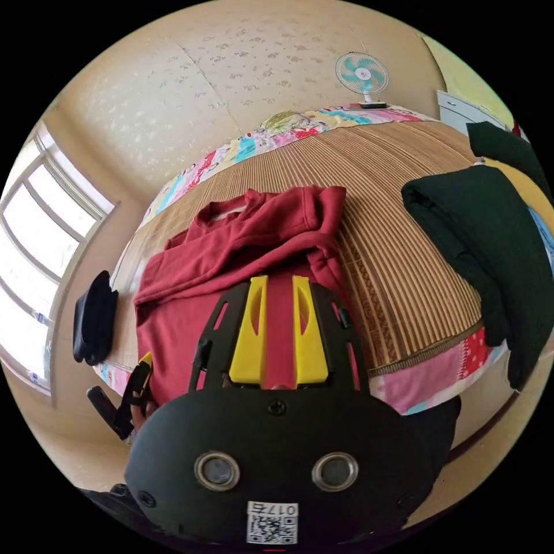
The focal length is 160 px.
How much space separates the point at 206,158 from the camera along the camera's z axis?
110.9cm

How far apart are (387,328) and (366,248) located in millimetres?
122

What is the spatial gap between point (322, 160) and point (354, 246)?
0.37m

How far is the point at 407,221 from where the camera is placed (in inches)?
8.26

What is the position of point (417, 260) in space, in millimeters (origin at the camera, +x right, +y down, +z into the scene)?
(205, -30, 179)

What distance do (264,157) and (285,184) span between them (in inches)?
13.36

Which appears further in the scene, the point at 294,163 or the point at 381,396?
the point at 294,163

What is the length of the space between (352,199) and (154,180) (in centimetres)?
203.3

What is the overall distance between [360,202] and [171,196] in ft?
4.10

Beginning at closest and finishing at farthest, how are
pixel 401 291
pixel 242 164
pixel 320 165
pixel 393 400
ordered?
pixel 393 400
pixel 401 291
pixel 320 165
pixel 242 164

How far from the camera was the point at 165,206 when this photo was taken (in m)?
0.86

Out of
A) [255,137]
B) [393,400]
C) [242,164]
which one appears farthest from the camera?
[255,137]

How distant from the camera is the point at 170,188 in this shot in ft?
3.63

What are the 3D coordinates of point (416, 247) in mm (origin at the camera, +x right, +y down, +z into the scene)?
(214, -52, 186)

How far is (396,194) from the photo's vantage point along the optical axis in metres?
0.24

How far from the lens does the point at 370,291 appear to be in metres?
0.19

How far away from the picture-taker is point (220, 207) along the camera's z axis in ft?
1.36

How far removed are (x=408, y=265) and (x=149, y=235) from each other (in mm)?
1064

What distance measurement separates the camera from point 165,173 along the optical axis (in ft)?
4.10

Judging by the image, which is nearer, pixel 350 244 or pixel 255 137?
pixel 350 244

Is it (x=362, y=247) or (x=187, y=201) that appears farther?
(x=187, y=201)

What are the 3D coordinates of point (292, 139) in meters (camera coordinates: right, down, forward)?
(0.083, -0.729, 0.633)

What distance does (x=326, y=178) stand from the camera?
35.5 centimetres
